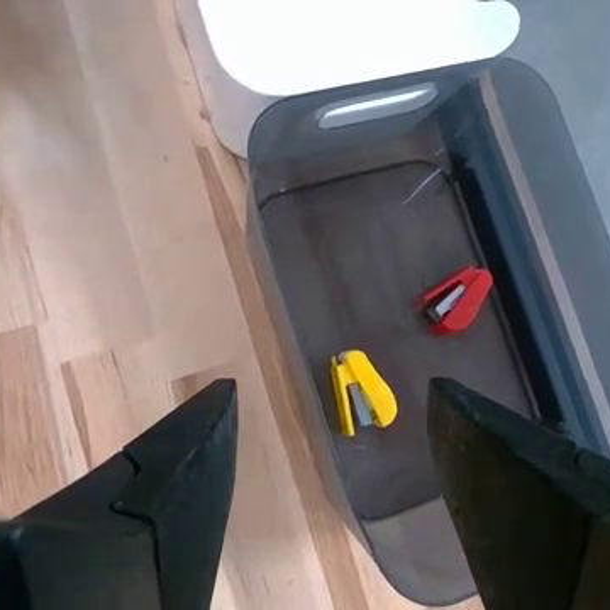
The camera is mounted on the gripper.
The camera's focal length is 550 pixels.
<question>Would the grey bin at pixel 426,185 appear on the left or right if this photo were shown mirrored? Answer in JSON.</question>
<answer>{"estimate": "left"}</answer>
<question>When the grey bin at pixel 426,185 is dragged toward the photo's centre, which side of it leads, right or left? Answer in JSON.</question>
<answer>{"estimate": "left"}</answer>
